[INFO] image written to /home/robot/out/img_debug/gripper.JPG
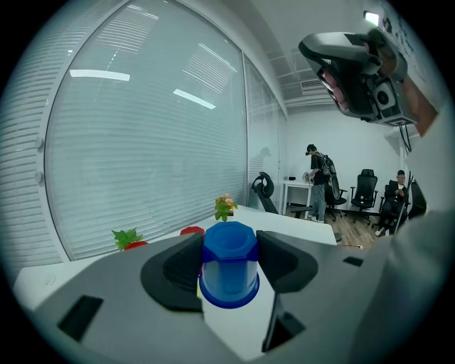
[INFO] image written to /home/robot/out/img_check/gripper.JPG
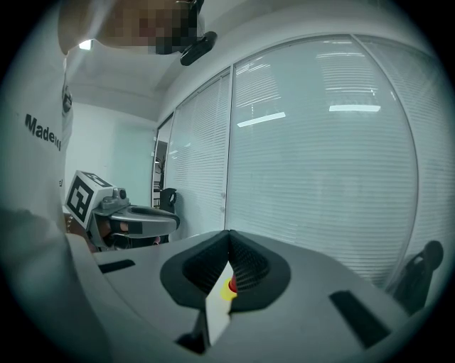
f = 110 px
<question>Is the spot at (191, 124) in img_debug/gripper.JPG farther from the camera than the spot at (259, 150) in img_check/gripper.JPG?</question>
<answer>no</answer>
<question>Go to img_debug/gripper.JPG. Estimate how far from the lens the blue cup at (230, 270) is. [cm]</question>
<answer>6.5 centimeters</answer>
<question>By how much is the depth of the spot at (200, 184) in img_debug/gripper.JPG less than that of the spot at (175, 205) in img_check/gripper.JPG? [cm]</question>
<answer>61.3 centimeters</answer>
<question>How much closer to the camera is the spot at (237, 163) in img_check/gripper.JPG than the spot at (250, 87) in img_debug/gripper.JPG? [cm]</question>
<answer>14.7 centimeters</answer>
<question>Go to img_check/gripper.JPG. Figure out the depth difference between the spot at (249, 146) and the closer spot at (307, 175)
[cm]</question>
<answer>20.2 centimeters</answer>
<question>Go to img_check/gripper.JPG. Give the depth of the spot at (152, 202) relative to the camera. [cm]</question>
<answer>188.8 centimeters</answer>
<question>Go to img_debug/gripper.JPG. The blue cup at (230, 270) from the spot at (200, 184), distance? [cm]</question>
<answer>48.2 centimeters</answer>
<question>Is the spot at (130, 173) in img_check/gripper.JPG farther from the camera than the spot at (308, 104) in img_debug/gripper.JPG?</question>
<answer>no</answer>
